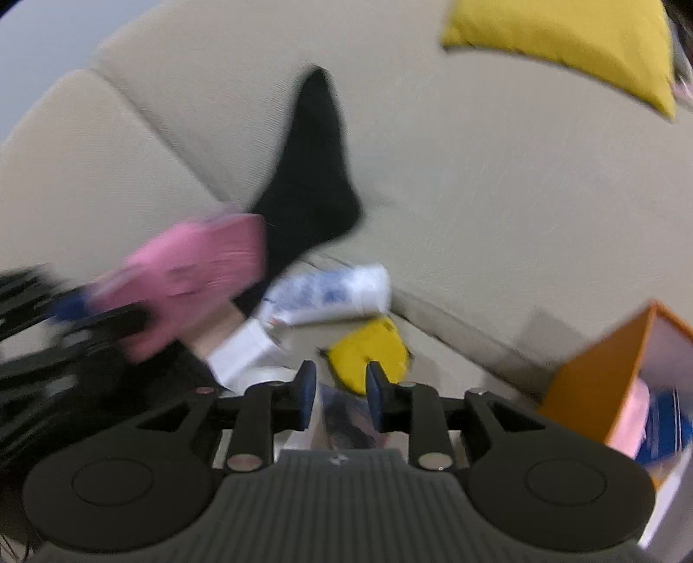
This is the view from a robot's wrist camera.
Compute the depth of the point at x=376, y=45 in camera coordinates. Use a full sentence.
From the viewpoint of this photo, the point at x=376, y=45 is 34.0 centimetres away.

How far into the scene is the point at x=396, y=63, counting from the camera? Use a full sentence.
The camera depth at the point at x=396, y=63 is 37.2 centimetres.

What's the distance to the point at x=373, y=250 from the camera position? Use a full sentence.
The camera depth at the point at x=373, y=250 is 27.2 centimetres.

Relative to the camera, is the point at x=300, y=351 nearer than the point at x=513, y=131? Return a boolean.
True

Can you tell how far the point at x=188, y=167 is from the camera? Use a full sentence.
The point at x=188, y=167 appears at a camera distance of 26.2 centimetres.

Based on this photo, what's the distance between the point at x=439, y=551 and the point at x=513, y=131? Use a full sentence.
In the real scene, the point at x=439, y=551 and the point at x=513, y=131 are separated by 37.4 centimetres, point to point.

